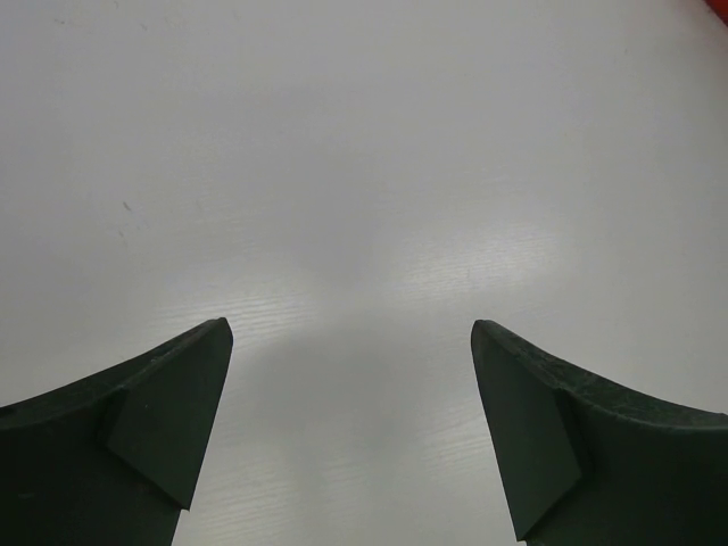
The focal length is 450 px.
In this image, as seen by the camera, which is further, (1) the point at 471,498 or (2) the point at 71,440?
(1) the point at 471,498

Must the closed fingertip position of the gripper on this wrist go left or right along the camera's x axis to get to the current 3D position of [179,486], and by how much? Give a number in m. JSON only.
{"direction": "left", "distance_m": 0.041}

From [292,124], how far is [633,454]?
36.9 cm

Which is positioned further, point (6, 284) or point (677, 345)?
point (677, 345)

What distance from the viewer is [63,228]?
339 mm

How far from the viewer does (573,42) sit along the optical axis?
442 millimetres

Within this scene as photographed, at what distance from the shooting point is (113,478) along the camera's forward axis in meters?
0.083

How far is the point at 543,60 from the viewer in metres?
0.433

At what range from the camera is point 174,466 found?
0.356 feet

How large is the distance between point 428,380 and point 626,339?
197 millimetres

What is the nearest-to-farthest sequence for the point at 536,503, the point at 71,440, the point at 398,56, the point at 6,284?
the point at 71,440 → the point at 536,503 → the point at 6,284 → the point at 398,56

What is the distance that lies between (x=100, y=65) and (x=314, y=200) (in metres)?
0.204

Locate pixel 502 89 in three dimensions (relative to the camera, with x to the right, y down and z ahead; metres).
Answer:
(0.129, -0.181, 0.421)

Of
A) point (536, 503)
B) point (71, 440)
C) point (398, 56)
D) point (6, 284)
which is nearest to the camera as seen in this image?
point (71, 440)

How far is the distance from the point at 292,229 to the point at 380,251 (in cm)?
7.6

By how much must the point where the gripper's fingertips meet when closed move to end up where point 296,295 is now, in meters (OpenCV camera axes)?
(-0.052, -0.003, 0.215)

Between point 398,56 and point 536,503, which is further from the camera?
point 398,56

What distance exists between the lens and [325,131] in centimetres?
38.5

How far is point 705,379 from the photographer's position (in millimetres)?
425

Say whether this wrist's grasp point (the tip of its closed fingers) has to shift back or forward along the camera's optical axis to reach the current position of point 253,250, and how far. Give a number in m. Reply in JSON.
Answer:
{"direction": "forward", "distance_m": 0.213}

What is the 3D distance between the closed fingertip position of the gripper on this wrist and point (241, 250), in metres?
0.235

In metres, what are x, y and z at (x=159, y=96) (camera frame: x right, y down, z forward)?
(-0.171, -0.151, 0.363)

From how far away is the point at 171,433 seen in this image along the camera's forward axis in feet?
0.349

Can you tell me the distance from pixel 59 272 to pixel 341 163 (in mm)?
237

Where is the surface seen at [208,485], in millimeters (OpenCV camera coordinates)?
(-121, 157, 336)

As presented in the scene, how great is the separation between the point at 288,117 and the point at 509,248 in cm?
22.6

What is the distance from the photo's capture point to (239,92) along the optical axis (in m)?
0.375
